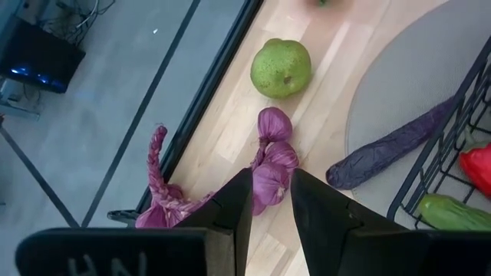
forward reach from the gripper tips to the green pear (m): 0.228
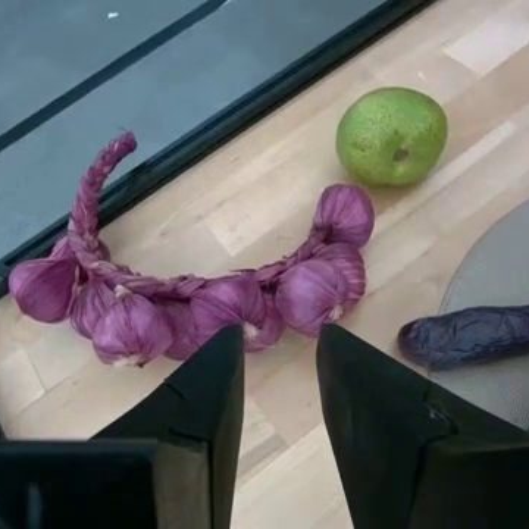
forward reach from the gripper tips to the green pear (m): 0.260
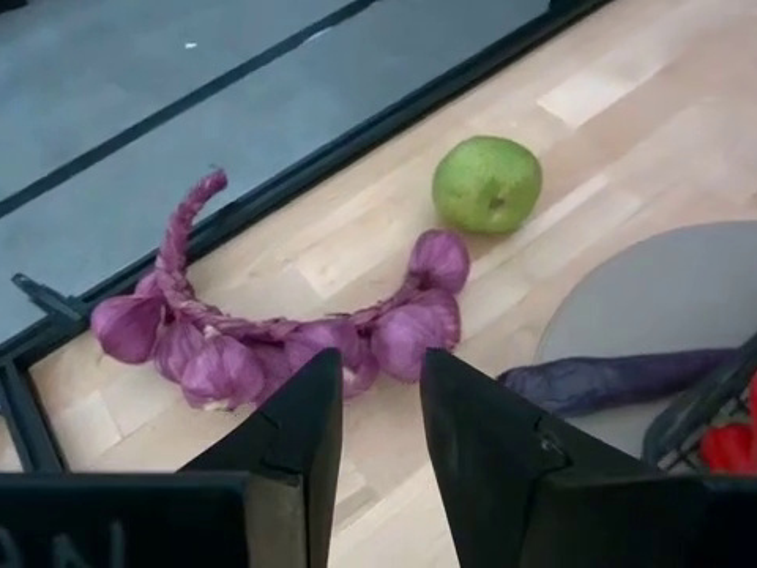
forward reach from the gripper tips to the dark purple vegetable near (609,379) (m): 0.187
